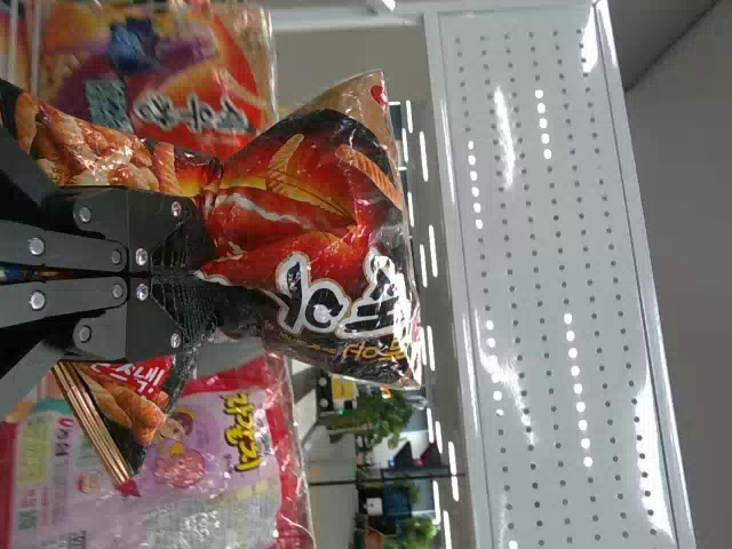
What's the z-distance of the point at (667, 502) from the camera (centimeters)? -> 38.9cm
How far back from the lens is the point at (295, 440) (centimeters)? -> 39.1cm
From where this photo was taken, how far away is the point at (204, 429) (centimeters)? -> 34.3cm
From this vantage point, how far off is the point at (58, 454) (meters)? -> 0.311m
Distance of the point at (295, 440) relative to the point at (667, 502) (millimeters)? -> 328mm
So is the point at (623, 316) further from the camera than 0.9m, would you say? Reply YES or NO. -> NO
